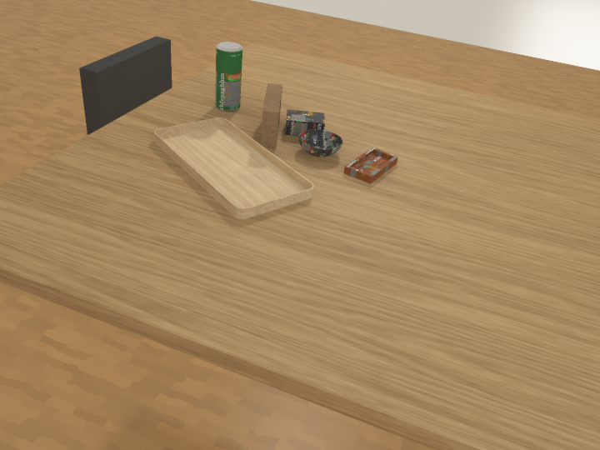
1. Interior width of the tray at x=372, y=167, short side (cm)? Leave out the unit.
4
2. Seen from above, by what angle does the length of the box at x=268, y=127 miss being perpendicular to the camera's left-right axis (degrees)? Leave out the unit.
3
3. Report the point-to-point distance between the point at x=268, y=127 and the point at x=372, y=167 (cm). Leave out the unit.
21
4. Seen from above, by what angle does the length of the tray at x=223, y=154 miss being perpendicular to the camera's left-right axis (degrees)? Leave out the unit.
40
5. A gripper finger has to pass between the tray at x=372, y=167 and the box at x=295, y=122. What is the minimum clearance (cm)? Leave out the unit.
10
